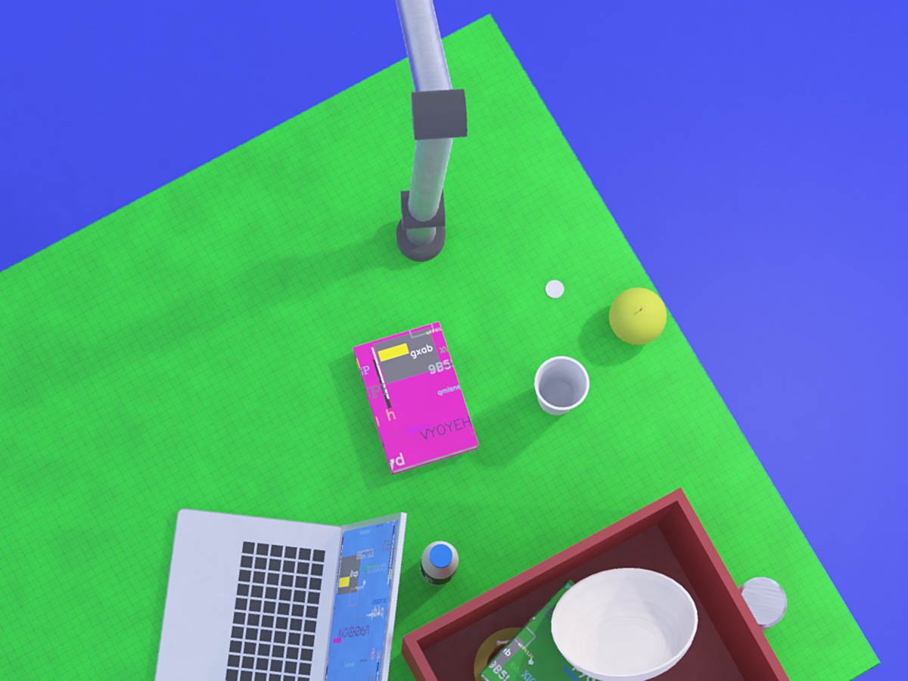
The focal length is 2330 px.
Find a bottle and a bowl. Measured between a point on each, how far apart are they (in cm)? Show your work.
Bottle: at (439, 563), depth ≈ 301.1 cm
Bowl: at (624, 624), depth ≈ 297.9 cm
Difference across the image ≈ 24.9 cm
Depth difference = 301.1 − 297.9 = 3.2 cm
Straight-line distance = √(difference across the image² + depth difference²) = √(24.9² + 3.2²) = 25.1 cm
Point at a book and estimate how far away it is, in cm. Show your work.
Location: (415, 398)
Edge pixels: (395, 334), (435, 460)
Size in pixels = √((435 − 395)² + (460 − 334)²) = 132 px
Actual size ≈ 18.2 cm
Depth = focal length × actual size / size in pixels = 2330 × 18.2 / 132 = 321.3 cm
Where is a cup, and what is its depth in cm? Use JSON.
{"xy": [561, 384], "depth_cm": 320.2}
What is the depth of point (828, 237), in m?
4.239
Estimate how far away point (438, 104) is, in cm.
246.3
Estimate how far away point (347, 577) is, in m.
3.083
